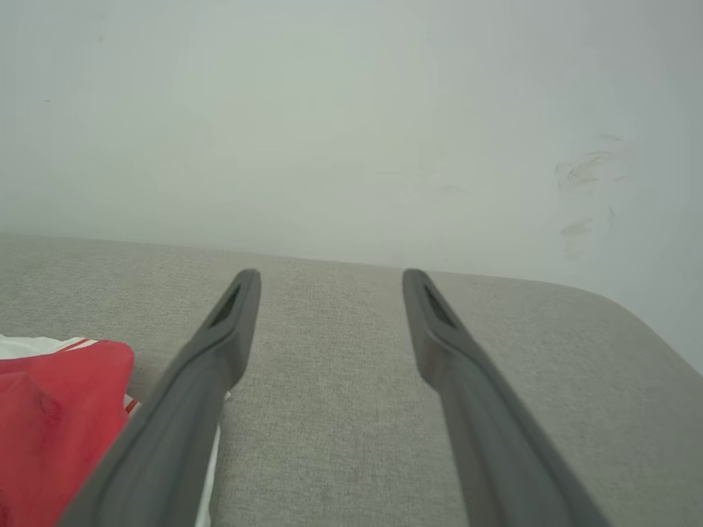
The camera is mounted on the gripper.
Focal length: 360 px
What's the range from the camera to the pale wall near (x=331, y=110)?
The depth is 20.3 in.
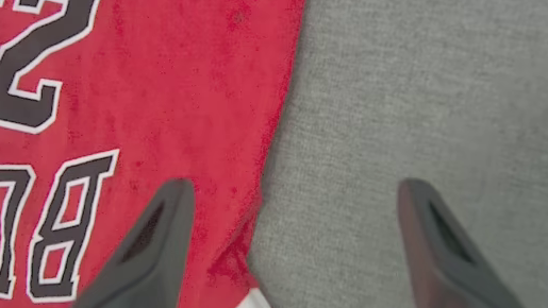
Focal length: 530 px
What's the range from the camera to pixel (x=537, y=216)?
The depth is 7.2 in.
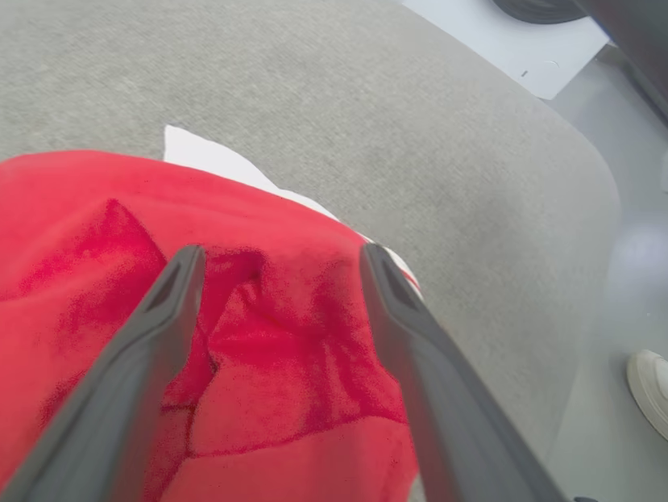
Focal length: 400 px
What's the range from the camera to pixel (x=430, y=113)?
The depth is 13.0 in.
